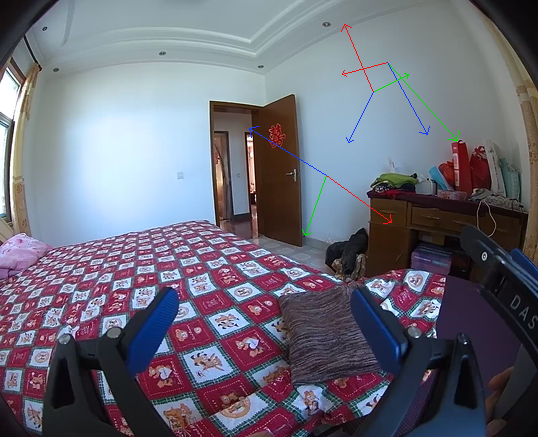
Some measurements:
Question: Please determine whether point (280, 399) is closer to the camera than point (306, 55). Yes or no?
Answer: yes

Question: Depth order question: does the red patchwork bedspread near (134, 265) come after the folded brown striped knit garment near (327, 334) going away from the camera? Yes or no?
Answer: yes

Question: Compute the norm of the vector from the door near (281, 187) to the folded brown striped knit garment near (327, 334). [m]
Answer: It comes to 2.55 meters.

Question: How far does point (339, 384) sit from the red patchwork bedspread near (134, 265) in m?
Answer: 0.85 meters or so.

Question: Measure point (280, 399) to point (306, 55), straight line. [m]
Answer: I get 3.05 meters.

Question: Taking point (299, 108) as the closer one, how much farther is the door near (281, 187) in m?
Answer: It's 0.48 meters deeper.

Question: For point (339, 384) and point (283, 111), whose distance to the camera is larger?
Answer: It's point (283, 111).

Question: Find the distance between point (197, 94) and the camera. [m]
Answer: The camera is 2.26 meters from point (197, 94).

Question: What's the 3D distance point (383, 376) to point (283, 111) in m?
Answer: Roughly 2.83 meters.

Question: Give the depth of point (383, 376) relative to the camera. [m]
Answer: Close to 0.22 meters.

